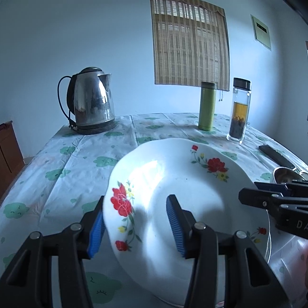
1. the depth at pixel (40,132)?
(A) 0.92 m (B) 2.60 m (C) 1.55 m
C
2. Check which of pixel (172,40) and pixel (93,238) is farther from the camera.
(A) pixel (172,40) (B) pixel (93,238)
A
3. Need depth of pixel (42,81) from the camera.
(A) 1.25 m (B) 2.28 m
A
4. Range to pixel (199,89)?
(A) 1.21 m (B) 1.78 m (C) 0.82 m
B
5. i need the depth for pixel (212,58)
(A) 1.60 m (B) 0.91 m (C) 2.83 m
A
